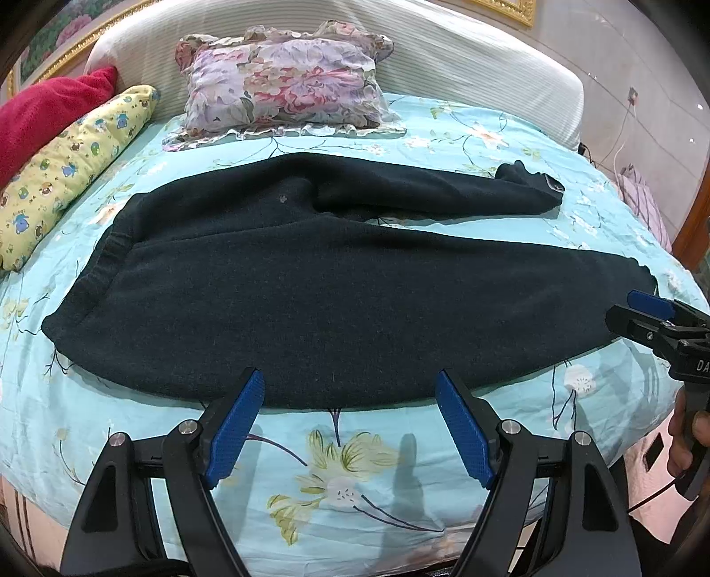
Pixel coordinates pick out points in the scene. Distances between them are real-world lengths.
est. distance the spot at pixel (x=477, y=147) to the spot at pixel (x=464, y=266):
36.9 centimetres
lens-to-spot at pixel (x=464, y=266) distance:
21.2 centimetres
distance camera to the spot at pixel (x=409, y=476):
12.3 centimetres
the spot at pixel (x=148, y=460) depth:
5.6 centimetres
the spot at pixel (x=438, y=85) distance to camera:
47.9 centimetres
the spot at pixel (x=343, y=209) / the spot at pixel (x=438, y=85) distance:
51.1 centimetres
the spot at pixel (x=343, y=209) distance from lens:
26.3 centimetres
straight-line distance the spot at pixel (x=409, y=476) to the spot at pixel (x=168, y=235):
26.8 centimetres
